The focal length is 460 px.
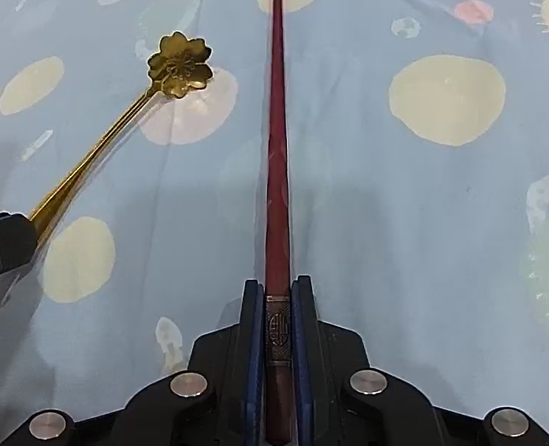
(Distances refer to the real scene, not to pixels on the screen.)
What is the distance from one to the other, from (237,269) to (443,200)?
69 mm

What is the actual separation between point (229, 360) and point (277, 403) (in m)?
0.029

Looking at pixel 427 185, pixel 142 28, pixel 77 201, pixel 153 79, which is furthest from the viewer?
pixel 142 28

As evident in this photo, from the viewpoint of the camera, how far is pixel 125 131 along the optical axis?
7.45 inches

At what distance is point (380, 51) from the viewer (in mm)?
180

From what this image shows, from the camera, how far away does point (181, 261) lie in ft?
0.486

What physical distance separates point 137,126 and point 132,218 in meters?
0.048

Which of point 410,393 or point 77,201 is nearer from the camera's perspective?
point 410,393

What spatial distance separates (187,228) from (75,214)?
0.052m

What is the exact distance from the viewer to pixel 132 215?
0.535 ft

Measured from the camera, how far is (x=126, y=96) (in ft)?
0.662

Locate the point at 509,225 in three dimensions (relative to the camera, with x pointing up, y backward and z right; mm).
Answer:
(-2, -128, 72)

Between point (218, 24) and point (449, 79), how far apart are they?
11.9 centimetres

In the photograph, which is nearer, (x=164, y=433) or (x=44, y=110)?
(x=164, y=433)

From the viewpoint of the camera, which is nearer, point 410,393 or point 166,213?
point 410,393

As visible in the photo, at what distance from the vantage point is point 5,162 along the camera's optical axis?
0.199 meters

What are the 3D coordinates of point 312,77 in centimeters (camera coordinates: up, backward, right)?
(5.9, -18.0, 1.6)

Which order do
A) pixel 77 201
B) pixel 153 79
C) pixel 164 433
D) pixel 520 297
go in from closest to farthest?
1. pixel 164 433
2. pixel 520 297
3. pixel 77 201
4. pixel 153 79

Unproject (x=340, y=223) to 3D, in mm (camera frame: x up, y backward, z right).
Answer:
(0, -143, 21)

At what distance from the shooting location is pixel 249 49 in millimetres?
198

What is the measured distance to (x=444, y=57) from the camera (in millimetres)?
170

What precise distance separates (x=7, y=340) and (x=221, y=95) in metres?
0.131

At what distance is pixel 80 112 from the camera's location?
0.204 meters
